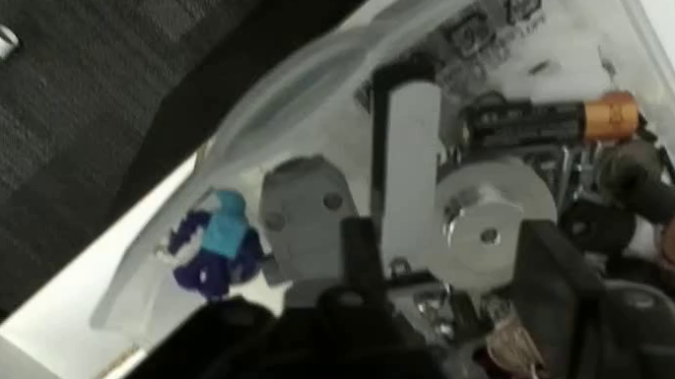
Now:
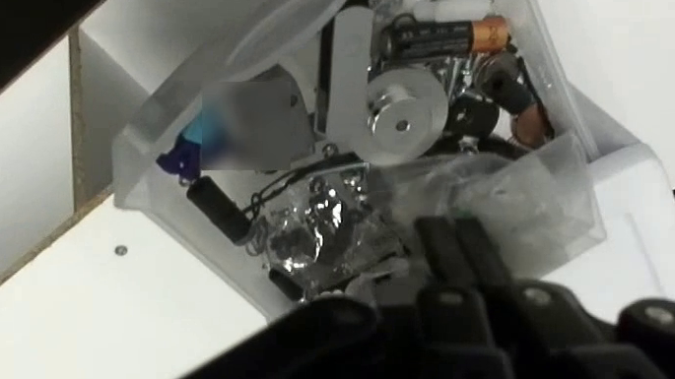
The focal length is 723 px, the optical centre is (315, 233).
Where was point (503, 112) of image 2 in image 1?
[641, 222]
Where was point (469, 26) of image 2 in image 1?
[580, 106]
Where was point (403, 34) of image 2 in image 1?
[484, 117]
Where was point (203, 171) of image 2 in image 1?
[233, 288]
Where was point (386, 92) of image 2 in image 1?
[469, 192]
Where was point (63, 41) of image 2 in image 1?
[192, 159]
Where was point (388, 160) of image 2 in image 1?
[476, 282]
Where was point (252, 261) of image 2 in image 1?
out of view
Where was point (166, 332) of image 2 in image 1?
out of view
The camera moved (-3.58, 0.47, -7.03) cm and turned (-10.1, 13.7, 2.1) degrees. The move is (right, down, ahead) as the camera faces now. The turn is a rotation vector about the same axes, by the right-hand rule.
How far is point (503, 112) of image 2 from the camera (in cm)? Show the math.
Match in image 1: (641, 222)
Lens distortion: small
Without the rotation = (641, 222) rotated by (10.1, -13.7, -2.1) degrees = (451, 90)
Shift in x = 451 - 503 = -52 px
Pixels from centre = 451 - 315 = 136 px
Depth = (focal length * move right - pixels from centre * move ahead) / shift = (723 * (-3.58) - 136 * (-7.03)) / (-52) = (-2588.34 - (-956.08)) / (-52) = -1632.26 / (-52) = 31.4 cm
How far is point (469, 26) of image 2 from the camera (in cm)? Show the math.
Match in image 1: (580, 106)
Lens distortion: small
Without the rotation = (580, 106) rotated by (10.1, -13.7, -2.1) degrees = (397, -27)
Shift in x = 397 - 469 = -72 px
Pixels from centre = 397 - 315 = 82 px
Depth = (focal length * move right - pixels from centre * move ahead) / shift = (723 * (-3.58) - 82 * (-7.03)) / (-72) = (-2588.34 - (-576.46)) / (-72) = -2011.88 / (-72) = 27.9 cm
